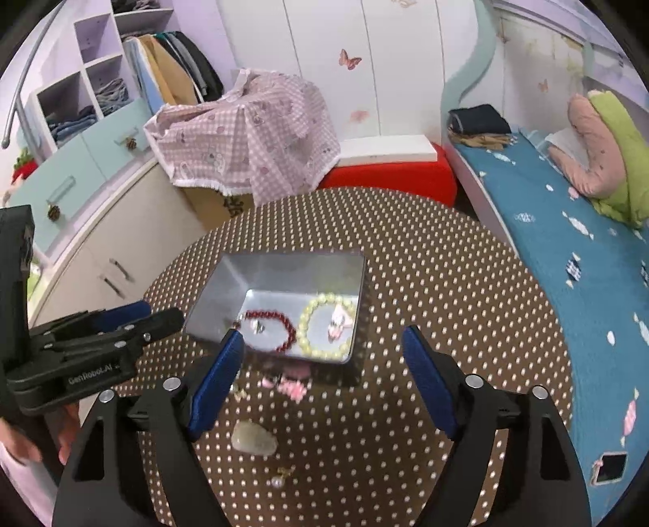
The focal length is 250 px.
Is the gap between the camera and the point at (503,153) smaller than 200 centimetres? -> yes
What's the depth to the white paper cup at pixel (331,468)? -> I don't see a white paper cup.
